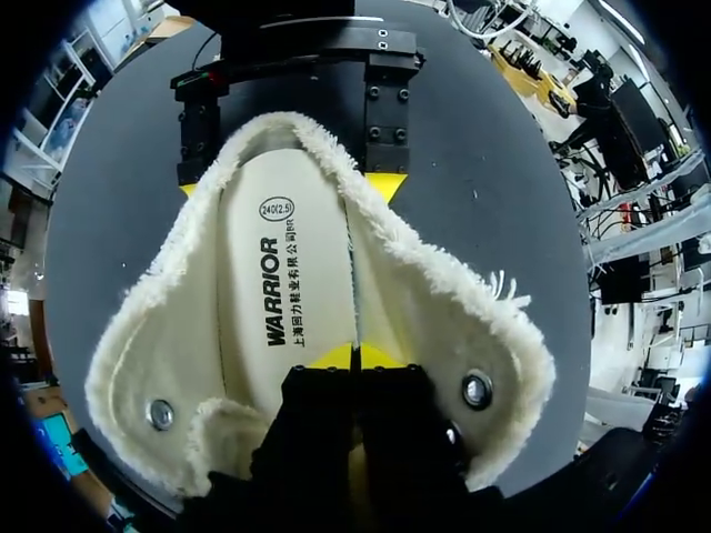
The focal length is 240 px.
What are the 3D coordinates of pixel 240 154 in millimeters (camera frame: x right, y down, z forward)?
(-54, -49, 91)

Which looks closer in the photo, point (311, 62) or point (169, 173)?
point (311, 62)

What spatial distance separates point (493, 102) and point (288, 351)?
28.0 cm

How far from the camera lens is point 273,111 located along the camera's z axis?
142 mm

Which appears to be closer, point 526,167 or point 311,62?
point 311,62

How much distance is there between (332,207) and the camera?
102 millimetres

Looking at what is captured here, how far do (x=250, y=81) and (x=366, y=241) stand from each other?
18.7 cm

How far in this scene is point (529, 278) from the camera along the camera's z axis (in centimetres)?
14.3

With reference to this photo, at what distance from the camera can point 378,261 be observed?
0.089m

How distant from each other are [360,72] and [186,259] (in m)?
0.199

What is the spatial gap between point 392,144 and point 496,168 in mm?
113

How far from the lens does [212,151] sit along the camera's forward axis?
98mm

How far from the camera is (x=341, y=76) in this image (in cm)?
15.5

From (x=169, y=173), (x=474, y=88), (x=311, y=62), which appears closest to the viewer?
(x=311, y=62)

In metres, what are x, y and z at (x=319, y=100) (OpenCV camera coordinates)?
(-0.029, -0.122, 0.147)

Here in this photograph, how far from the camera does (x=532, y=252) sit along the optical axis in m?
0.147

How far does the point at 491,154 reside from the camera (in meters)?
0.157

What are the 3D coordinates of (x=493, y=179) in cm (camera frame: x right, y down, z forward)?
(10.5, -6.3, 15.2)

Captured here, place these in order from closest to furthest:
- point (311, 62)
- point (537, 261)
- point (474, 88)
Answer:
point (311, 62) → point (537, 261) → point (474, 88)

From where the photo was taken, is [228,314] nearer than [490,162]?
Yes

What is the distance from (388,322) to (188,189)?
121 mm

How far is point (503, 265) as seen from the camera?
5.55 inches
